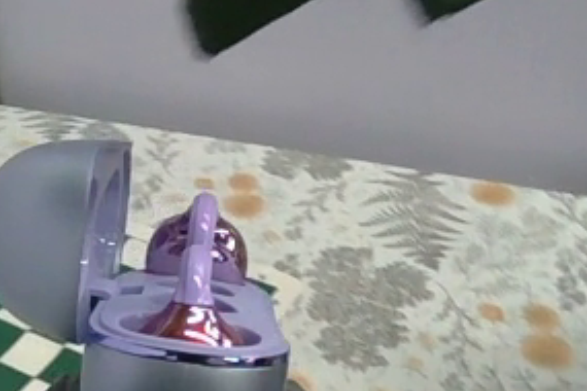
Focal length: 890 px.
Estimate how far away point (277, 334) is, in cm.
11.5
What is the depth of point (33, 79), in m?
1.013
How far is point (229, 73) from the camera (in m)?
0.927
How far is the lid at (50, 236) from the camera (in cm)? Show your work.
True size ~ 2.3 cm
Opposite edges: (39, 329), (62, 143)
Size in the image = sqrt((62 - 39)**2 + (329 - 143)**2) = 187 px
Depth = focal length * true size / size in the image = 890 * 2.3 / 187 = 10.9 cm
